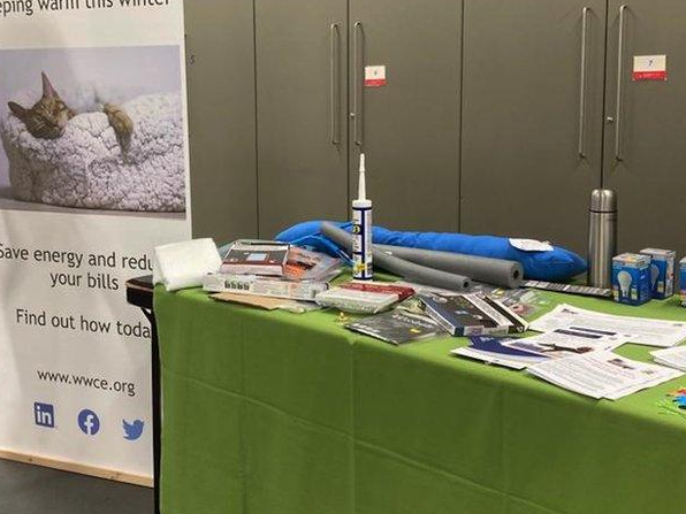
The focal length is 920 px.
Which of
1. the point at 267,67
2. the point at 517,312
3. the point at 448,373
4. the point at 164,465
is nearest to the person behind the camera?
the point at 448,373

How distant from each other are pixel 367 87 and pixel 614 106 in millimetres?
1093

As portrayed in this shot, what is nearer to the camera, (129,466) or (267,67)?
(129,466)

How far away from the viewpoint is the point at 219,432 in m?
1.96

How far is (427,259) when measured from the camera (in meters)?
2.05

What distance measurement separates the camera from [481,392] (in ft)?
4.79

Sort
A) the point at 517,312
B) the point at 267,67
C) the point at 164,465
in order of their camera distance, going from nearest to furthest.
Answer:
the point at 517,312, the point at 164,465, the point at 267,67

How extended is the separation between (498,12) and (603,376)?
2.49 metres

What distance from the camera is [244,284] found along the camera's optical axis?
194cm

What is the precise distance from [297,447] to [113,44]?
1201 mm

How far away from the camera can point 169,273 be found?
2003 mm

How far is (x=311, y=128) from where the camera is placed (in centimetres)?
424

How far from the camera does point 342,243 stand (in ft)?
7.08

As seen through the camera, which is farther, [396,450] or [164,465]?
[164,465]

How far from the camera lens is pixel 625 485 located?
1297 mm

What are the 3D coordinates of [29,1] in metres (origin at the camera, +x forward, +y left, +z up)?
(2.43, 0.85, 0.69)

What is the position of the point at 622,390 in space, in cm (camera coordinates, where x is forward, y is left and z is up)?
(134, -39, -19)

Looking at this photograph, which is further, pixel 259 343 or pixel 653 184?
pixel 653 184

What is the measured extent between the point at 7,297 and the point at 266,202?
6.52 feet

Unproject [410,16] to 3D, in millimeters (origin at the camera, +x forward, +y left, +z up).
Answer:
(3828, -278, 998)

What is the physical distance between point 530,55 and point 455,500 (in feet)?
7.88

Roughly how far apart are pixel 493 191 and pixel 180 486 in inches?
82.3

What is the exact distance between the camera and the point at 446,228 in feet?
12.9
